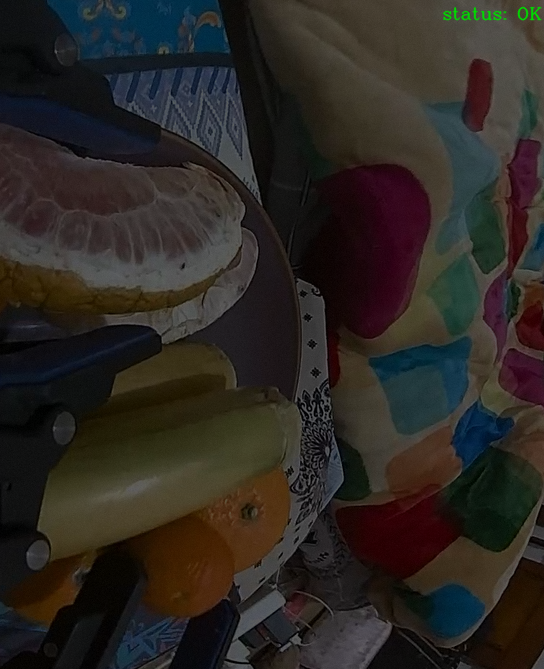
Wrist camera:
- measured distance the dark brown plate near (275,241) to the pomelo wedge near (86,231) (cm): 9.8
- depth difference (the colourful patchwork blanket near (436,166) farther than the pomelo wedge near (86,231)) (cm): 20.5
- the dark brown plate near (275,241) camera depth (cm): 18.8
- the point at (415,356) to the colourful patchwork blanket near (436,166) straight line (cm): 20.6
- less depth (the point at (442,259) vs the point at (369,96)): point at (369,96)
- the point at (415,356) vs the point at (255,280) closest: point at (255,280)
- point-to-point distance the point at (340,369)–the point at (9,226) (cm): 37.3
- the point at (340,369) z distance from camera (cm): 43.6
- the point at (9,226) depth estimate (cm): 9.1
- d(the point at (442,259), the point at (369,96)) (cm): 18.6
